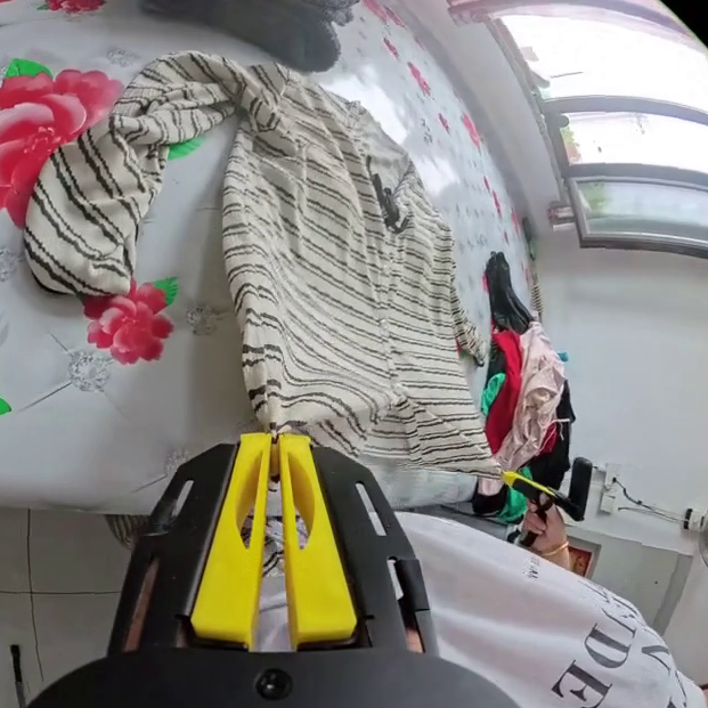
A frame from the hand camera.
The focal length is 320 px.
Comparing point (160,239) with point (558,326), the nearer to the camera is point (160,239).
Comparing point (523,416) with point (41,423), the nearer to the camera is point (41,423).
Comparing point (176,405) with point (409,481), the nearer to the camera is point (176,405).
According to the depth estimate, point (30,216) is 17.0 centimeters from the camera.
